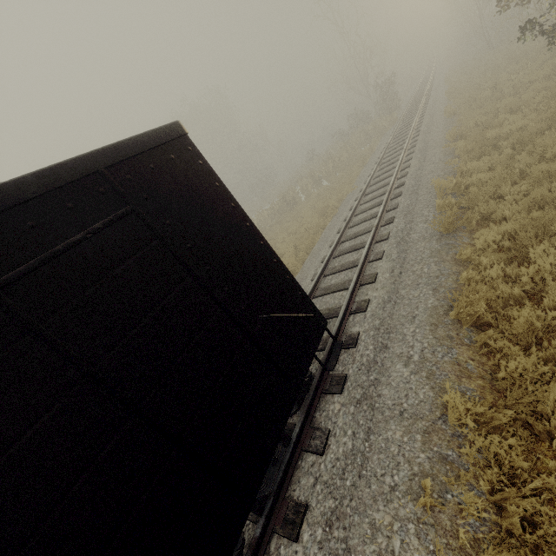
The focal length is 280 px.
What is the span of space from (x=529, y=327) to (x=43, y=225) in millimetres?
6118

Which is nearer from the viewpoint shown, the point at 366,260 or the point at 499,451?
the point at 499,451

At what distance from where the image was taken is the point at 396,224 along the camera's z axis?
8742 mm

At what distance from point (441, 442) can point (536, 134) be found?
10.2 m

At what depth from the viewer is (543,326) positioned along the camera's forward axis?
13.1 ft

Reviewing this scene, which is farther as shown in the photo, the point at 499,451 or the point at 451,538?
the point at 499,451

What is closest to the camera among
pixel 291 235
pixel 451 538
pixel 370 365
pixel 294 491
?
pixel 451 538

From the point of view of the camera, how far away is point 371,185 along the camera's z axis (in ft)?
44.9

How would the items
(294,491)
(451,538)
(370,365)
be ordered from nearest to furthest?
1. (451,538)
2. (294,491)
3. (370,365)

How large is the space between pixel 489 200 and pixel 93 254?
361 inches

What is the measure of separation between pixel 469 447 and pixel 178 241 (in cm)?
436

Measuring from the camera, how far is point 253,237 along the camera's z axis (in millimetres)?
3973

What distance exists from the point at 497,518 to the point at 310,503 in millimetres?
2107

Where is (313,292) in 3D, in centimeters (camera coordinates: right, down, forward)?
(106, 43, 838)

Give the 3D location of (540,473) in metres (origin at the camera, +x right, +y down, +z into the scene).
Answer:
(2.99, 2.22, 3.16)

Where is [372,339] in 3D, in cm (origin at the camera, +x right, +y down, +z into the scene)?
(187, 121, 550)

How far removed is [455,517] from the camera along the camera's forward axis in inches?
119

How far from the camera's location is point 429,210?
848cm

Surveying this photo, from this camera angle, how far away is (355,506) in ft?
11.6

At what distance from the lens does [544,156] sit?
7.48 metres

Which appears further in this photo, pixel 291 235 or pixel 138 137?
pixel 291 235

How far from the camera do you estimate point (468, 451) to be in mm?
3301
